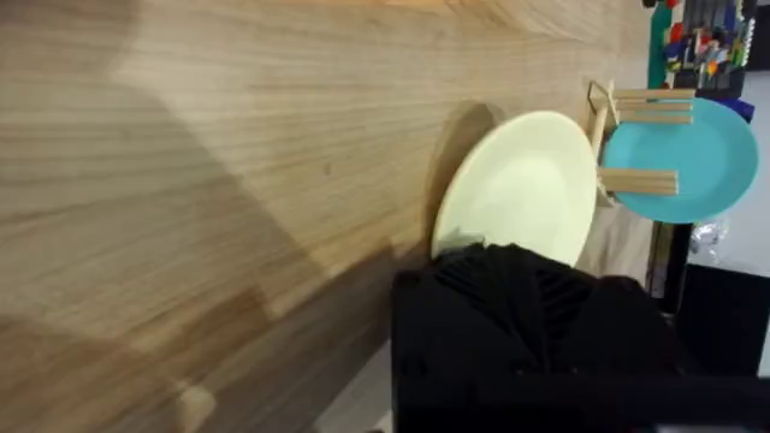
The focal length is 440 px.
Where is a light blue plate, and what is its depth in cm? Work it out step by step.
Position in the image: (706, 149)
Opposite edges: (670, 125), (702, 220)
Span in the image = sqrt((702 - 670)^2 + (220 - 125)^2) = 100 px
Real span ≈ 8.8 cm
Depth = focal length * real span / span in the image = 440 * 8.8 / 100 = 38.7 cm
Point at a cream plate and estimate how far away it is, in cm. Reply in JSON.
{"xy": [520, 199], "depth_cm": 20.8}
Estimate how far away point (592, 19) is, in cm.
34.7
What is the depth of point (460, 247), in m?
0.196
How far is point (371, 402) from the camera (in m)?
0.172
